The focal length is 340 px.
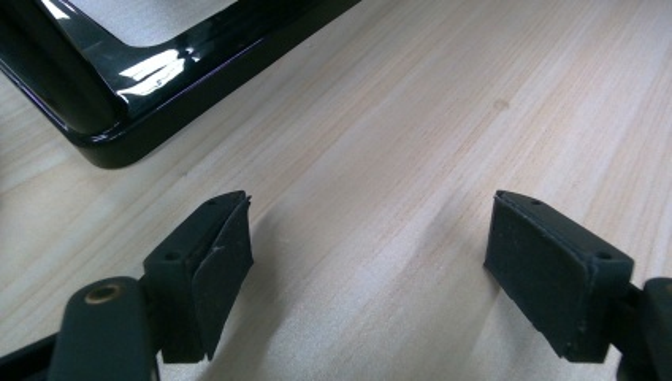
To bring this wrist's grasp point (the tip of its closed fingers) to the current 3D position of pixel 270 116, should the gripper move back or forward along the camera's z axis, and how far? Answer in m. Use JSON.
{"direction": "forward", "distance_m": 0.019}

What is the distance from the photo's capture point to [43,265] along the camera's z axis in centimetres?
10.3

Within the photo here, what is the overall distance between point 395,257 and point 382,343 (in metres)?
0.025

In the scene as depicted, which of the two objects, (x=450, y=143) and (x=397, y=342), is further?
(x=450, y=143)

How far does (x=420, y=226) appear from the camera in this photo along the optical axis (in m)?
0.110

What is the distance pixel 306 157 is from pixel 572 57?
4.95 inches

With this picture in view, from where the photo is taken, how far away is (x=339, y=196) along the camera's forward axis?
11.5 cm

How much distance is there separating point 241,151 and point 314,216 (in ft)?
0.122

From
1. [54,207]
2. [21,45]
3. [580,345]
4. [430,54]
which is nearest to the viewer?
[580,345]

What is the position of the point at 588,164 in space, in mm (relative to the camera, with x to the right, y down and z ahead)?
(90, -9, 121)

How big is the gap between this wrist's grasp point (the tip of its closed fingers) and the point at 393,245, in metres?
0.014

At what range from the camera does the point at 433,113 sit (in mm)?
133

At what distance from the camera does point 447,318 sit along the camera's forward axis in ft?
0.315

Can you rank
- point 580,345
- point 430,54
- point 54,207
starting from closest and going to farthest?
point 580,345 < point 54,207 < point 430,54

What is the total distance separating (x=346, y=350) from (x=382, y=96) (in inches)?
3.69

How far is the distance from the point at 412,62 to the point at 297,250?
0.312 feet

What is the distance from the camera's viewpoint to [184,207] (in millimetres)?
113

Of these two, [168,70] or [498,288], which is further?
[168,70]

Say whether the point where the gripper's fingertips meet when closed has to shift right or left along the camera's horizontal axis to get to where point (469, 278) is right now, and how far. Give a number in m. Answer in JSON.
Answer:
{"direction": "right", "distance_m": 0.030}

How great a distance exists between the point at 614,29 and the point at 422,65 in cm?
9.6

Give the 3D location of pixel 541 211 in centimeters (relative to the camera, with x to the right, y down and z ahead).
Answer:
(4.4, 0.5, 7.3)

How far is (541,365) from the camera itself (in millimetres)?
90

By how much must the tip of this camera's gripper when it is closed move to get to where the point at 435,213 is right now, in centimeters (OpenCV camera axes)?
(2.2, 0.1, 0.0)

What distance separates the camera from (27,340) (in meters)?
0.093

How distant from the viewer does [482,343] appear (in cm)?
9.3

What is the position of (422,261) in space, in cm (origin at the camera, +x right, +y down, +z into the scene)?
(2.7, 2.2, 10.4)

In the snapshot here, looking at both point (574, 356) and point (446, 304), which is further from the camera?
point (446, 304)
